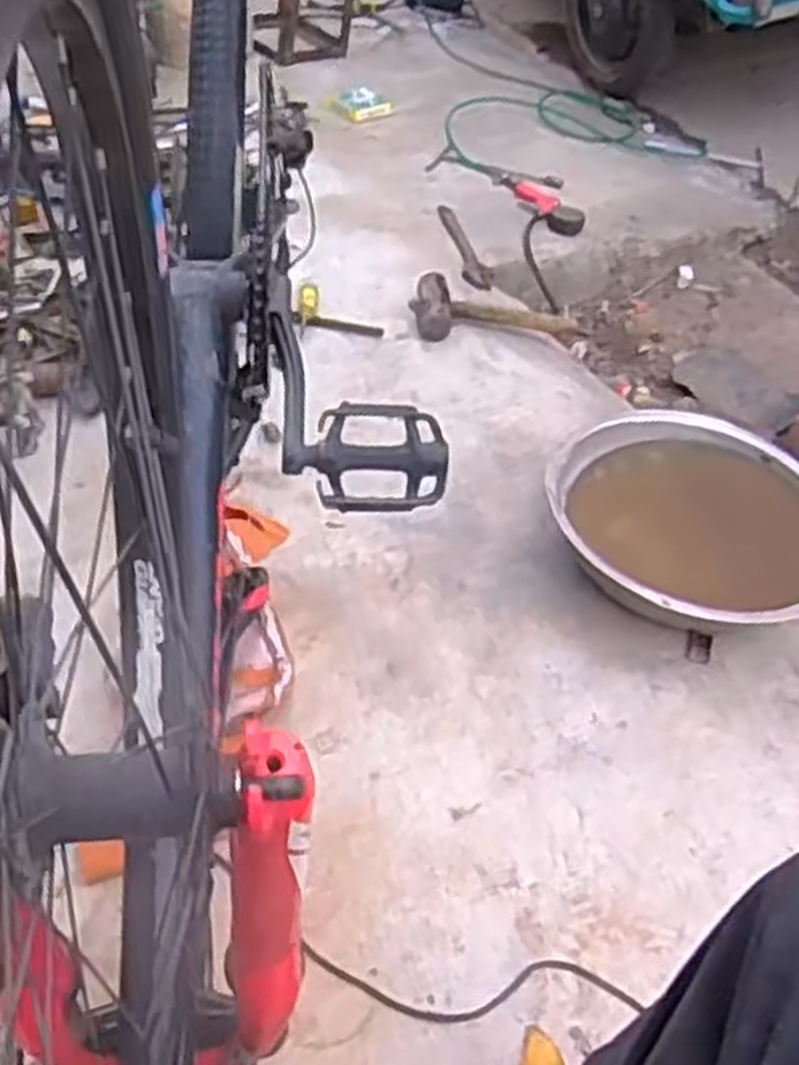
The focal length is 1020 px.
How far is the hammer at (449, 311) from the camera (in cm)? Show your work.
Edges: (419, 277), (579, 335)
Physical span parallel to the image plane ~ 29.6 cm
Apparent span = sqrt((579 - 419)**2 + (335 - 277)**2) = 170 px
Distance = focal length * physical span / apparent span = 1020 * 29.6 / 170 = 177.6 cm
